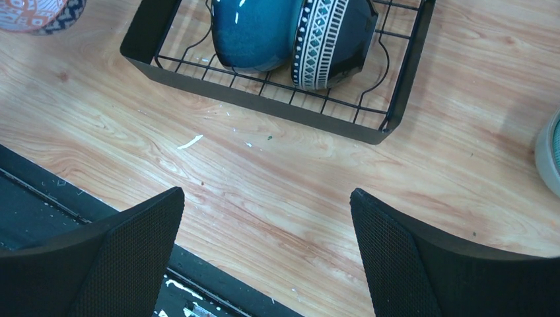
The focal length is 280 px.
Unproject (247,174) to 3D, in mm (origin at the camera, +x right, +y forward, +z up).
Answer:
(-34, 325, -20)

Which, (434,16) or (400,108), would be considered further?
(434,16)

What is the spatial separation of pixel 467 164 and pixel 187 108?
323 millimetres

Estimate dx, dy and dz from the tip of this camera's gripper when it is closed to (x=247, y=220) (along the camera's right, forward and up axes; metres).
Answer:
(-0.027, 0.166, -0.051)

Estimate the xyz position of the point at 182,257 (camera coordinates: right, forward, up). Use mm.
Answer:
(-107, 319, -113)

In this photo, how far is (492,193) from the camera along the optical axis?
291mm

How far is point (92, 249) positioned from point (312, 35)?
0.211 meters

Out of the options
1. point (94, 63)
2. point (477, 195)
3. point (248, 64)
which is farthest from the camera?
point (94, 63)

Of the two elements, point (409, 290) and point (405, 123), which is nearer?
point (409, 290)

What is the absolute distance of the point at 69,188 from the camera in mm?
350

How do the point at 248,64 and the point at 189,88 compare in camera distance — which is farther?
the point at 189,88

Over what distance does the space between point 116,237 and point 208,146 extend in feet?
0.831

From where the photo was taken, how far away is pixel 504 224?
11.19 inches

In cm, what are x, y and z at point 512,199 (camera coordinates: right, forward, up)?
(24.0, 28.8, -4.3)

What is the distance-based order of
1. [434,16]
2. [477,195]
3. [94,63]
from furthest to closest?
[94,63] → [434,16] → [477,195]

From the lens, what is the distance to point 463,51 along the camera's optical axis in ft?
1.054

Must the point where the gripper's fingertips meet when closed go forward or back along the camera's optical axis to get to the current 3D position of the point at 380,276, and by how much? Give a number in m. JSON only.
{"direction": "back", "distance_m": 0.043}

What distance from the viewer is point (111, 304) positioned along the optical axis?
86mm

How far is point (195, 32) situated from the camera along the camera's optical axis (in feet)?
1.206

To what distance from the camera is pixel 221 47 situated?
0.250 m

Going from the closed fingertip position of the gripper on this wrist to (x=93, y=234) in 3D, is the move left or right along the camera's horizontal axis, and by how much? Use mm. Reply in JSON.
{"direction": "left", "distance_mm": 48}

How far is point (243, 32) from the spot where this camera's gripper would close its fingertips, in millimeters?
154

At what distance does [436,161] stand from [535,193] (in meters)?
0.099

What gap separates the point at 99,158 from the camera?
351mm

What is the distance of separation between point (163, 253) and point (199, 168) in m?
0.216

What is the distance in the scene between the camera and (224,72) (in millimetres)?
326

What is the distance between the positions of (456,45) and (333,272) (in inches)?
11.46
